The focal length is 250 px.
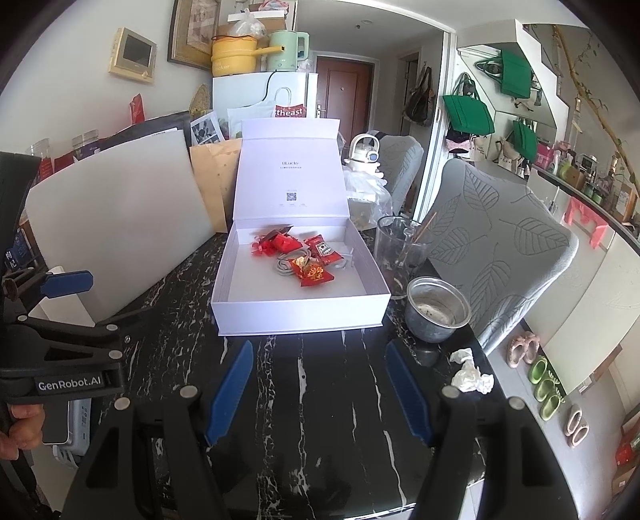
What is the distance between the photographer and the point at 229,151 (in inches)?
18.12

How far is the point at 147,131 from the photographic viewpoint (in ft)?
1.153

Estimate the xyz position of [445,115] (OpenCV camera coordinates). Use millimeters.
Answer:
(1041, -1329, 1502)

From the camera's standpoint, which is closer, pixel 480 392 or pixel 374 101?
pixel 480 392

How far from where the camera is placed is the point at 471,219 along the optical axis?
510 millimetres

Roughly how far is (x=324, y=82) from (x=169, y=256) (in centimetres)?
403.0

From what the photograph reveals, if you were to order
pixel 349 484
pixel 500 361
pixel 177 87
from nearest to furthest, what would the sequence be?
1. pixel 349 484
2. pixel 177 87
3. pixel 500 361

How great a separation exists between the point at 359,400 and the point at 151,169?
466 millimetres

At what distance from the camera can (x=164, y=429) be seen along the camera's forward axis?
2.16 inches

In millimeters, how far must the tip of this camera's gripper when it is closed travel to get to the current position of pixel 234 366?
49

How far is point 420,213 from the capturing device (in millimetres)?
2105

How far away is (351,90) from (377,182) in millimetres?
3832

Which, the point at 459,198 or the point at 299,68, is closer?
the point at 459,198

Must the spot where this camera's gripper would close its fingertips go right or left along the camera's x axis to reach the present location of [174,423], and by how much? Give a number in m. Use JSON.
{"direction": "left", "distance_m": 0.047}

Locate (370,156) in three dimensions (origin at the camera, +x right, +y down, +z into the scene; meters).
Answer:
(0.147, -0.339, 0.625)

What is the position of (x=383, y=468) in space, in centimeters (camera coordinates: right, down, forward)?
(6.4, 19.0, 18.3)

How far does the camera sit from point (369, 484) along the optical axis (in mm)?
170

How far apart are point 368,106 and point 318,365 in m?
4.296

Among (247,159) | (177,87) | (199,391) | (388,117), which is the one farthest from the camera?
(388,117)

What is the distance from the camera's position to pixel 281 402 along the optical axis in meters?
0.239

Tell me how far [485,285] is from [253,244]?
19.29 inches

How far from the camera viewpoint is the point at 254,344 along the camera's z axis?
297mm

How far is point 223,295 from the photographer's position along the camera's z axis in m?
0.326

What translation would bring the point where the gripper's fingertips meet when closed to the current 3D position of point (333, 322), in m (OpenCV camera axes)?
(0.018, 0.023, 0.186)

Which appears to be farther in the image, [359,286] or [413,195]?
[413,195]

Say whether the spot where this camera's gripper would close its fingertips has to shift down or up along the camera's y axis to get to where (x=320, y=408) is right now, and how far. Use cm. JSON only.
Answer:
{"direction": "down", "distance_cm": 10.4}

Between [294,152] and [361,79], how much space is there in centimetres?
389.0
